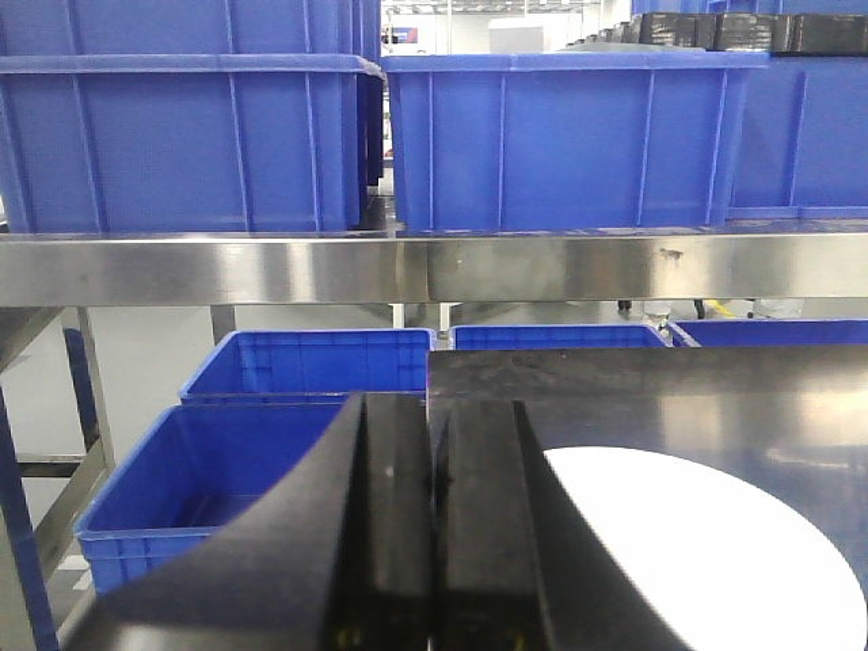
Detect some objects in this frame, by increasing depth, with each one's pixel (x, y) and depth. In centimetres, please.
1. white round plate: [724, 562]; 33.3 cm
2. metal shelf: [819, 258]; 59.1 cm
3. blue plastic bin: [140, 143]; 61.1 cm
4. blue plastic bin: [554, 141]; 64.4 cm
5. black plastic container: [811, 34]; 70.4 cm
6. blue plastic bin: [804, 151]; 73.6 cm
7. black plastic container: [734, 30]; 73.7 cm
8. black plastic container: [666, 29]; 75.7 cm
9. blue plastic bin: [198, 468]; 113.6 cm
10. blue plastic bin: [248, 366]; 146.4 cm

